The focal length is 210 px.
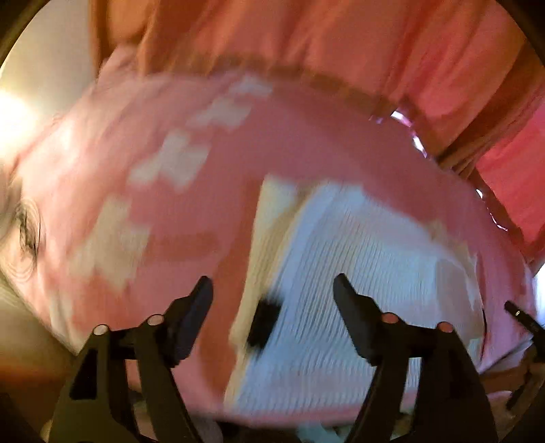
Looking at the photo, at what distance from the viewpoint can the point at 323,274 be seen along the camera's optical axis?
0.233 m

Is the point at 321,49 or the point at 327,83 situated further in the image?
the point at 327,83

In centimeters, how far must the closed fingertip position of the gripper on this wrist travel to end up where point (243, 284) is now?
10.0

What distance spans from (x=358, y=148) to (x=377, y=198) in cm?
11.6

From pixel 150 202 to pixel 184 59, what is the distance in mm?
367

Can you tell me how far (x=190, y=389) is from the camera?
157 millimetres

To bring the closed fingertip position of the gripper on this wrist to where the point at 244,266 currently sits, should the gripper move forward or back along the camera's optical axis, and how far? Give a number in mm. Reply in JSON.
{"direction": "forward", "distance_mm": 98}

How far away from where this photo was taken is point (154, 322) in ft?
0.234

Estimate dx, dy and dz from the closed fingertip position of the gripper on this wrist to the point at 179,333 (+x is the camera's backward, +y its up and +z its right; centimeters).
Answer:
(6.1, -0.9, -3.7)

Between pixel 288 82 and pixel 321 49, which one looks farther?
pixel 288 82

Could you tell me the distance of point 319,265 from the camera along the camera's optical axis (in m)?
0.238

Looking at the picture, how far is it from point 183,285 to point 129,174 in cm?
18.4

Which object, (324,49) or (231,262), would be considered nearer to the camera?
(231,262)

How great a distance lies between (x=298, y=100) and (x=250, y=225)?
0.327 m

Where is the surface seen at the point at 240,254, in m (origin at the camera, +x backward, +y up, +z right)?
(-0.234, -0.034, -0.035)

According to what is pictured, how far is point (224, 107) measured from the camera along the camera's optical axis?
334mm

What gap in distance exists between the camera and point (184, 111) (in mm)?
313

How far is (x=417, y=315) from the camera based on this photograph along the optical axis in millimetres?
242

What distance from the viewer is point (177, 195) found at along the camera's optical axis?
0.826 feet

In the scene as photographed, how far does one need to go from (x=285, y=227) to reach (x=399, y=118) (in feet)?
1.693

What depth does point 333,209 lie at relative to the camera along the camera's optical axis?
0.925ft

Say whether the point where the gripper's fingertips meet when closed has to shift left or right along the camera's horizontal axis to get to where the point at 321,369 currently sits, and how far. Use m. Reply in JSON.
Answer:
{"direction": "right", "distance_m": 0.053}

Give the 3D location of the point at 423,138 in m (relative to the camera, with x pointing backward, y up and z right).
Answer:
(-0.421, 0.230, 0.405)

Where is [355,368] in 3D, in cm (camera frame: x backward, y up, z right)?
(-18.9, -16.7, 9.7)

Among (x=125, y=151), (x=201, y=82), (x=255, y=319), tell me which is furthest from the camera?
(x=201, y=82)

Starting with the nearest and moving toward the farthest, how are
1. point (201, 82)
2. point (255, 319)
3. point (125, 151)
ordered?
point (255, 319)
point (125, 151)
point (201, 82)

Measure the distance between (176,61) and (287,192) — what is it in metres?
0.416
